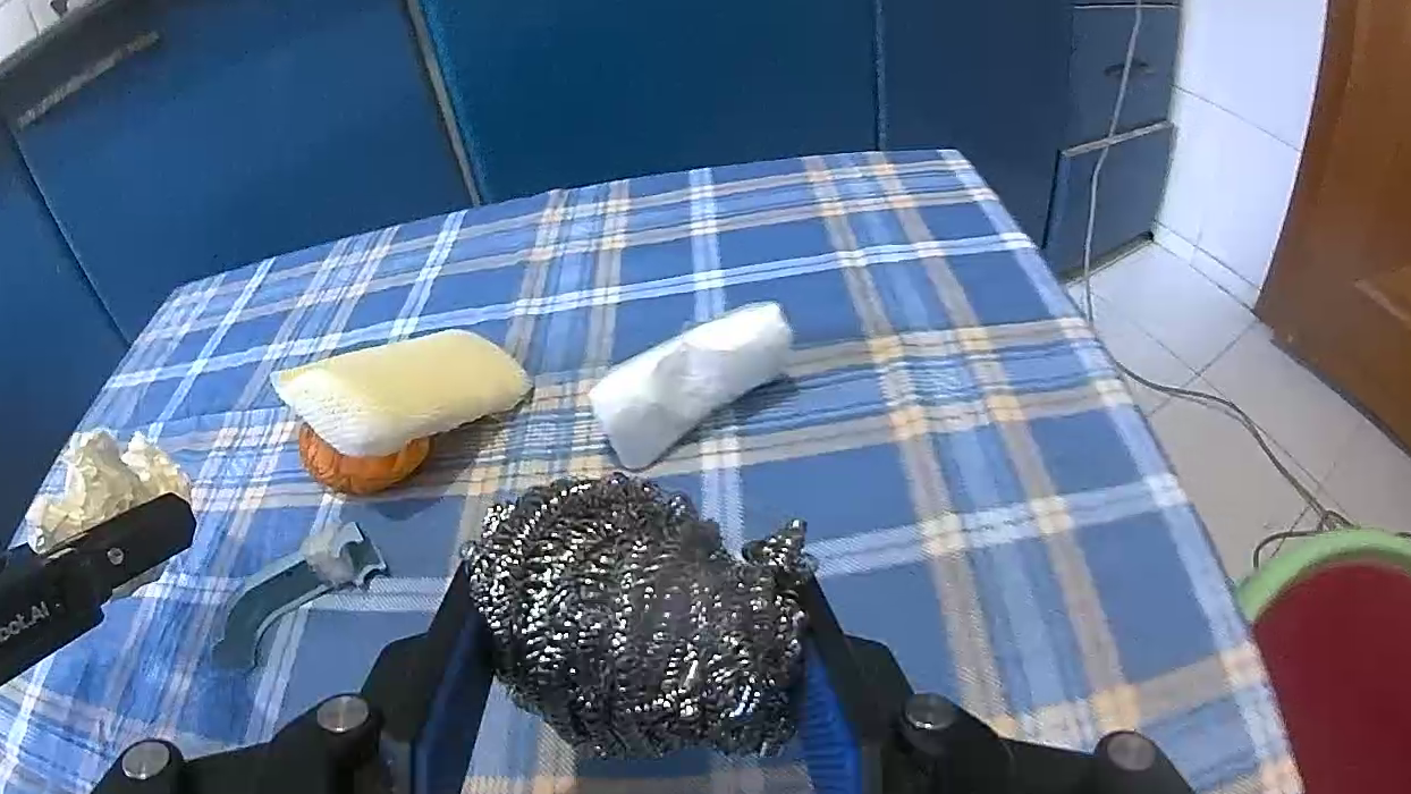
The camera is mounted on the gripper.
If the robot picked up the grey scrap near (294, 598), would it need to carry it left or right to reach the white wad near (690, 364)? Right
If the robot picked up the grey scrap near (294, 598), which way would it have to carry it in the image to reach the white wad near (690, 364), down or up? Up
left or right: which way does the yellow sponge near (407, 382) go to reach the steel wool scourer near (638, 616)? Right
